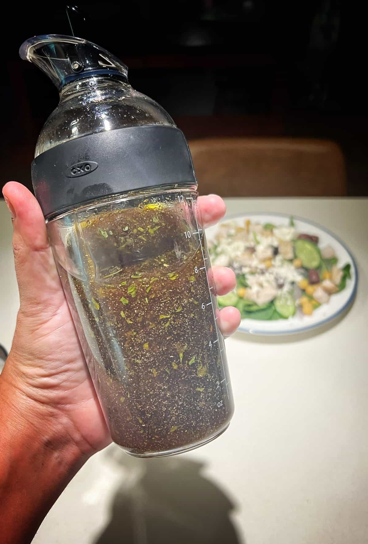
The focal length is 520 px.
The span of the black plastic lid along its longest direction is 3 in.
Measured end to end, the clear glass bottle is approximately 8 in.
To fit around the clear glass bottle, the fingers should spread 3 in.
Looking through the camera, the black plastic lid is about 10 in away.
